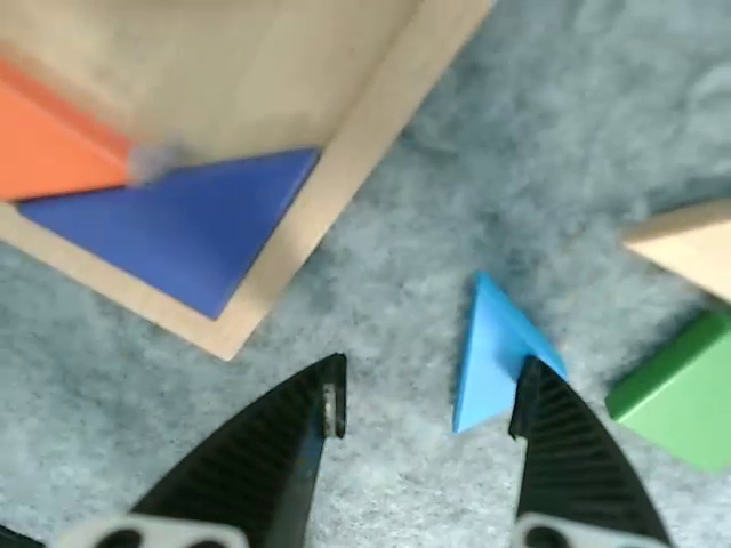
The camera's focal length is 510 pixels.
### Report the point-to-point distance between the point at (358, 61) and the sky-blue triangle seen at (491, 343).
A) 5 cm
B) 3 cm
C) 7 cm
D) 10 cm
C)

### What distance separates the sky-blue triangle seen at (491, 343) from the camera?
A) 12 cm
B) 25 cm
A)

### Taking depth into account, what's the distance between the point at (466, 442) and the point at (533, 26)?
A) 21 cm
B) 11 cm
B)

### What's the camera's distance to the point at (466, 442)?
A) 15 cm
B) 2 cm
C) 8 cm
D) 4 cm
A)

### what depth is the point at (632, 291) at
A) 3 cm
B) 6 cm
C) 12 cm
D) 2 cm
C)

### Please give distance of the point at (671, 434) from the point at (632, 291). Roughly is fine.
4 cm.

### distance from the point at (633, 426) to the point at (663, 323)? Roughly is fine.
3 cm.

